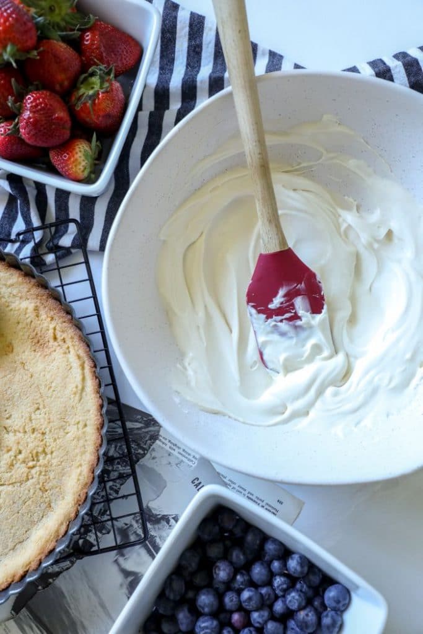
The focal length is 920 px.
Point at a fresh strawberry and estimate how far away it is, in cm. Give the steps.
Pixel: (98, 100)
Endpoints: (95, 66), (103, 133)
Apparent size = √((103 − 95)² + (133 − 66)²) = 67 px
True size ≈ 4.5 cm
Depth = focal length × true size ÷ apparent size = 920 × 4.5 ÷ 67 = 61.8 cm
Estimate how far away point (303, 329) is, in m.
0.622
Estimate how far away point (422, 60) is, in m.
0.626
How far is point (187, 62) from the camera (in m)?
0.649
